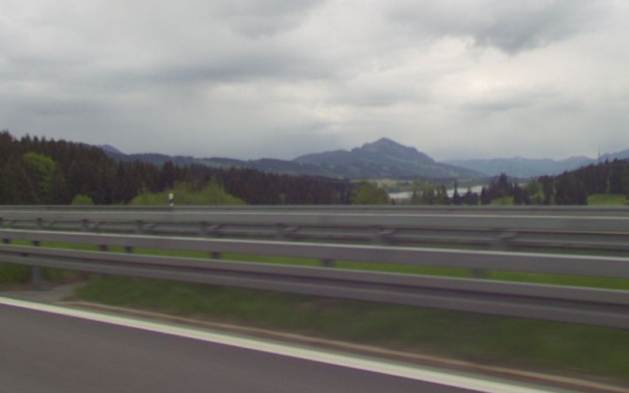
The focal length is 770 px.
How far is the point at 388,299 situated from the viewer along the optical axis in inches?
303

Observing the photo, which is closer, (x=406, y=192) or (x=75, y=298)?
(x=75, y=298)

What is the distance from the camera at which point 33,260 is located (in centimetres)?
1298

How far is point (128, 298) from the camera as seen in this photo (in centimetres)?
1064

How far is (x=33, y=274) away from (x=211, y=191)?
33862 mm

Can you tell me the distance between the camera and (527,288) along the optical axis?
307 inches

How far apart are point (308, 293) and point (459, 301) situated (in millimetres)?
1885

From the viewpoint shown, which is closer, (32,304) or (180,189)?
(32,304)

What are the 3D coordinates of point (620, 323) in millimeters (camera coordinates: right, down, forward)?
(2422, 975, 6027)

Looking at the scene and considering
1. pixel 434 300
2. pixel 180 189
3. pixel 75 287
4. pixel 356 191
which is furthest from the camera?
pixel 180 189

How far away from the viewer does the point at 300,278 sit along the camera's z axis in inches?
337

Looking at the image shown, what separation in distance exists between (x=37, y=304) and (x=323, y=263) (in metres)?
5.51

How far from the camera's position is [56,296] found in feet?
43.3

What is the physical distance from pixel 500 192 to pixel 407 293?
2669 centimetres

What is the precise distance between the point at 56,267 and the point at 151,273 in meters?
2.46

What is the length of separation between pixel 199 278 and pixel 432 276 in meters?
2.97

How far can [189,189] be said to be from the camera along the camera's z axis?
4815cm

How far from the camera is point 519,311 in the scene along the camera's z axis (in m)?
6.71

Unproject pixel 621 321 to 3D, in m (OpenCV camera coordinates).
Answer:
(2.47, 0.97, 6.12)

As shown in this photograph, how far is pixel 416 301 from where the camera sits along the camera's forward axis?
745 centimetres

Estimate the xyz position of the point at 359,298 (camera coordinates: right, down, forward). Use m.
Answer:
(0.47, 1.02, 7.99)

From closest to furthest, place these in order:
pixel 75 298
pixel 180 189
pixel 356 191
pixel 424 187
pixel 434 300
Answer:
pixel 434 300, pixel 75 298, pixel 424 187, pixel 356 191, pixel 180 189

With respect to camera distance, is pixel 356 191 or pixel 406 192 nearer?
pixel 406 192
